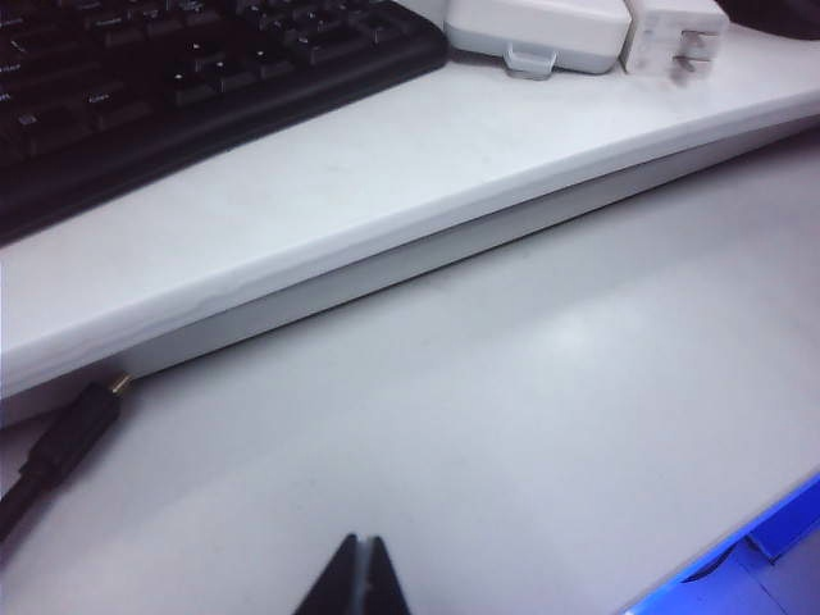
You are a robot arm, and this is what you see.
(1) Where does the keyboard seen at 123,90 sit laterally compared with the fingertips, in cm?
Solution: left: 10.4 centimetres
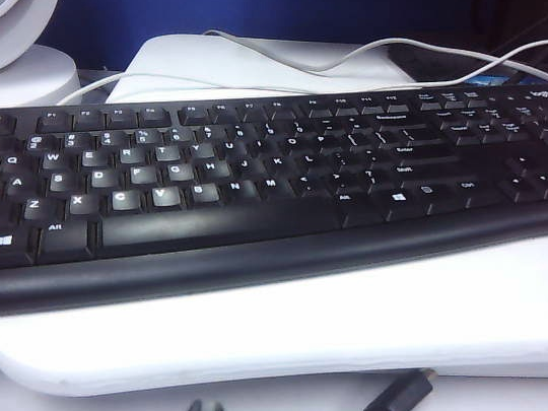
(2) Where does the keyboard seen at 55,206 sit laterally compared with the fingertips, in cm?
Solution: left: 8.5 centimetres
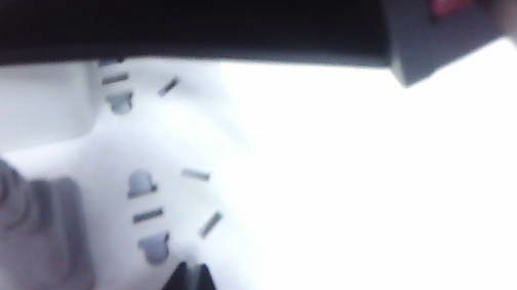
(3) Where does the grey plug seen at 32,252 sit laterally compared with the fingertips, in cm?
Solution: left: 3.2 centimetres
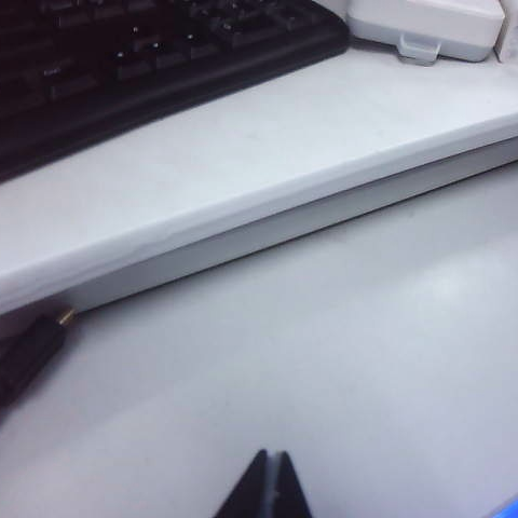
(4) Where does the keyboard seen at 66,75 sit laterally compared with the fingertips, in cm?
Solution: left: 10.2 centimetres
